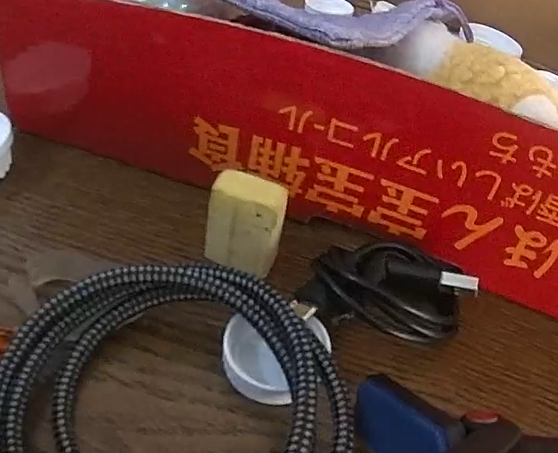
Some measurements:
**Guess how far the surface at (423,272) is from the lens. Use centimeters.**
17.9

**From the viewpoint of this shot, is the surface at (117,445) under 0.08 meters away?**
No

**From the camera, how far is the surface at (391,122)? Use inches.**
6.6

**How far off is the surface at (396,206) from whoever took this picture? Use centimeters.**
18.8

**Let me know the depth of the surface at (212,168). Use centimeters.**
20.6

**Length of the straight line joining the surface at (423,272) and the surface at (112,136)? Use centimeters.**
12.2

